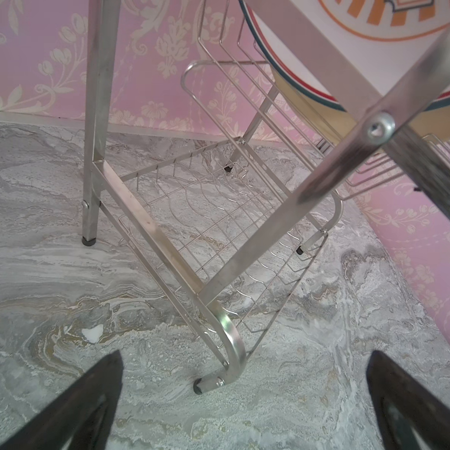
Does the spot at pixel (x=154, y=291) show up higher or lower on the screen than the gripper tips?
In the photo, the spot at pixel (x=154, y=291) appears higher than the gripper tips.
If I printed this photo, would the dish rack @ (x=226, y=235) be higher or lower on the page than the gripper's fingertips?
The dish rack @ (x=226, y=235) is higher in the photo.
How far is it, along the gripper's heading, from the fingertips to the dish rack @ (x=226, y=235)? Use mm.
340 millimetres from the fingertips.
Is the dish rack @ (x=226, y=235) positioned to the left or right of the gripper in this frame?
Left.
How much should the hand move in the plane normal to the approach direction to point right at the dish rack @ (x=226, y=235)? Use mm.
Go 34 millimetres to the left and 143 millimetres down.
